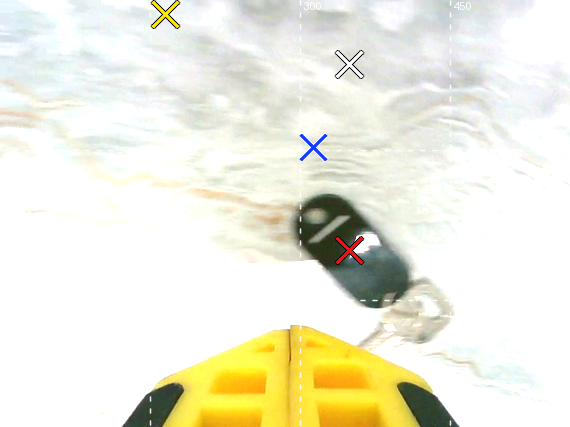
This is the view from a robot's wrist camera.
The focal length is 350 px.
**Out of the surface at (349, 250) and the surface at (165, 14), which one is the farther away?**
the surface at (349, 250)

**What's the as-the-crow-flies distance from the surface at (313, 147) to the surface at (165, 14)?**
approximately 5.4 cm

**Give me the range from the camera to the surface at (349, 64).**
approximately 9.9 cm

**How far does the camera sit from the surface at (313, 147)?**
approximately 10.6 cm

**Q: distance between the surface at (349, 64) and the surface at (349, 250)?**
approximately 5.8 cm

